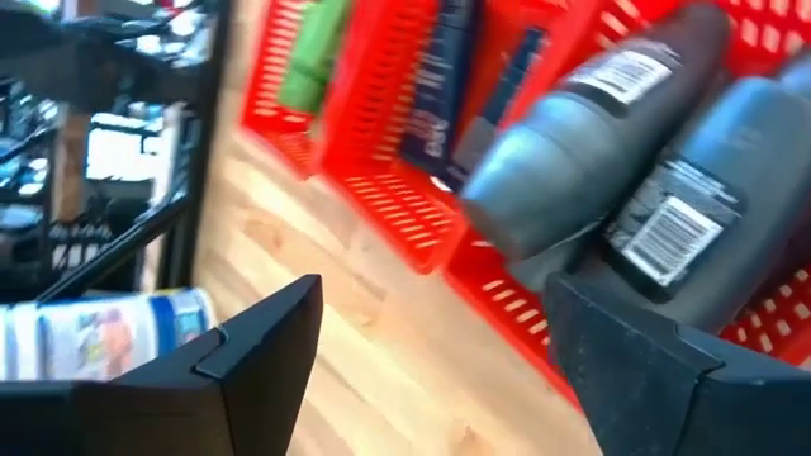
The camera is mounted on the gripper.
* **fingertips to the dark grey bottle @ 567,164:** 0.058 meters.
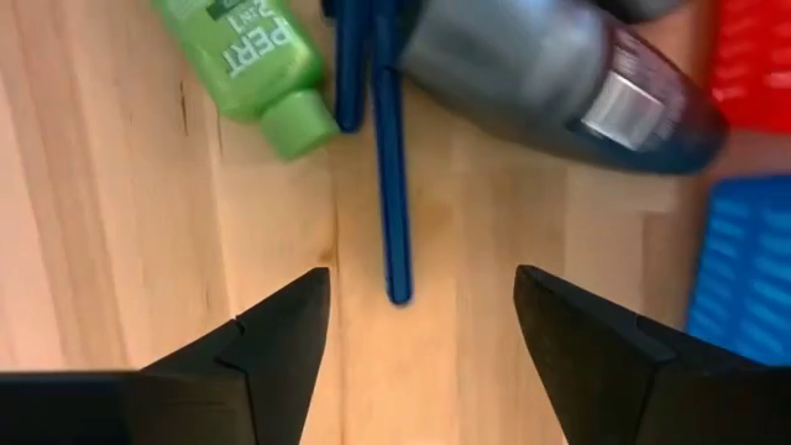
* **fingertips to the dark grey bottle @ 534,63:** 0.063 meters.
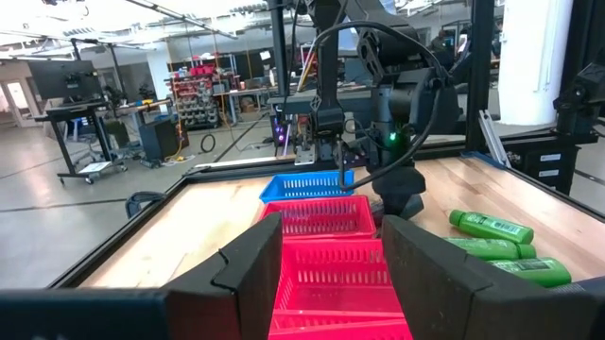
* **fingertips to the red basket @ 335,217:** 0.398 meters.
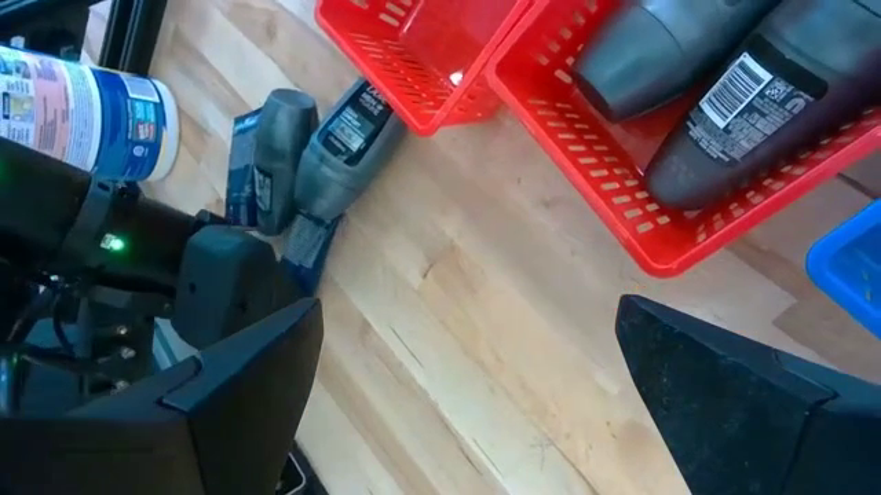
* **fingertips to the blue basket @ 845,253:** 0.114 meters.
